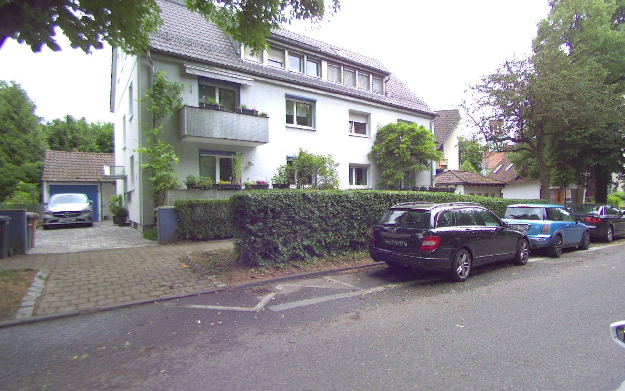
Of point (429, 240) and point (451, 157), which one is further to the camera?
point (451, 157)

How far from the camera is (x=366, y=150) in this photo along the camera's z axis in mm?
18619

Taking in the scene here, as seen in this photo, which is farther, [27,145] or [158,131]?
[27,145]

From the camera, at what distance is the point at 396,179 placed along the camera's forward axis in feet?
57.4

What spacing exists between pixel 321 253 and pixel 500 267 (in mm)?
4071

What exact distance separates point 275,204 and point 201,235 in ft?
16.1

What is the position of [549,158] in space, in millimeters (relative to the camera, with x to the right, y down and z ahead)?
(14687, -2352, 20011)

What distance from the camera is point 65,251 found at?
8043 mm

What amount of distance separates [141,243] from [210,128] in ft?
15.7

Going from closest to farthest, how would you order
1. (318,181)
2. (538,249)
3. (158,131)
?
(538,249), (158,131), (318,181)

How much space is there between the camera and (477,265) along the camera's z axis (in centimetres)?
738

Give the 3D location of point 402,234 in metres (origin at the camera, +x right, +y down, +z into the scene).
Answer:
(1.65, 0.66, 6.06)

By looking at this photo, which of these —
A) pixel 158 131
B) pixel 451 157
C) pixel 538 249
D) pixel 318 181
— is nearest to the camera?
pixel 538 249

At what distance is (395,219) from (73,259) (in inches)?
274

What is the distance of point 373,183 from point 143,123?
1223cm

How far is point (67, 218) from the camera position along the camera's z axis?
45.3 ft

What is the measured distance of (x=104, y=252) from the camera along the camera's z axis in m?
7.97

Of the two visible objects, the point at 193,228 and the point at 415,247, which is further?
the point at 193,228

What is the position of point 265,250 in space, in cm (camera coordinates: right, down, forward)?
(-102, 105, 664)

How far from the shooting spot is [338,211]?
7.82 metres

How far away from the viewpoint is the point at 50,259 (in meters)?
6.88

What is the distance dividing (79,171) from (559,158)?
95.2 feet

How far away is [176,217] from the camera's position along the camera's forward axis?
997 cm
